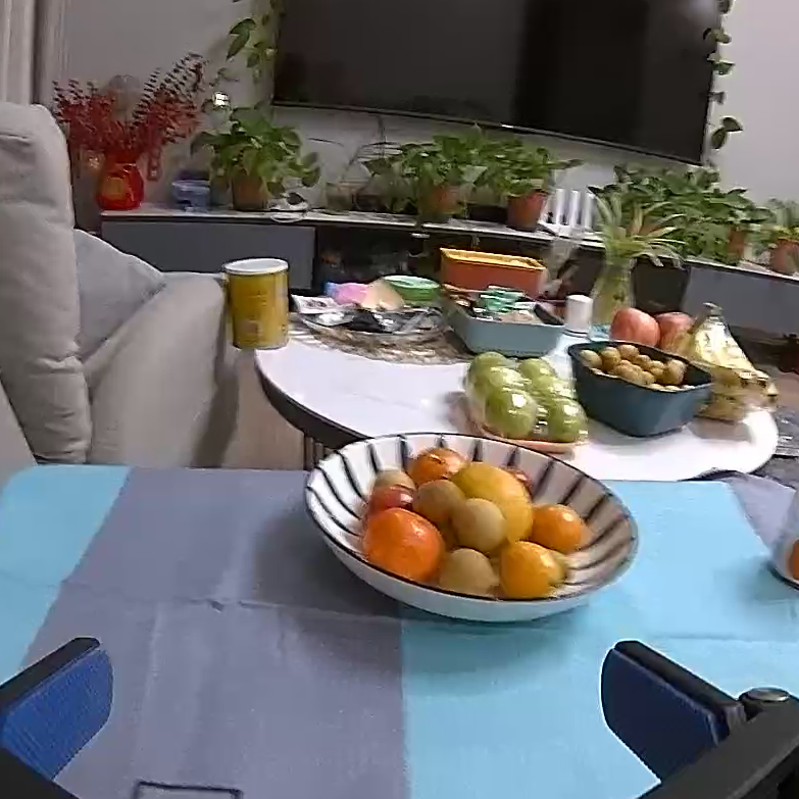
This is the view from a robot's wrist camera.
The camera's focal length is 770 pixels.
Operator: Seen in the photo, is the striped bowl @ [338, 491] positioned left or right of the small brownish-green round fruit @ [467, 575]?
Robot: Left
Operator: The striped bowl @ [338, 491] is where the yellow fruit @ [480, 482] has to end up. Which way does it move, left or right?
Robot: Left
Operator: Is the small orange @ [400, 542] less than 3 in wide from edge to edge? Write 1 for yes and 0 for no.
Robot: 1
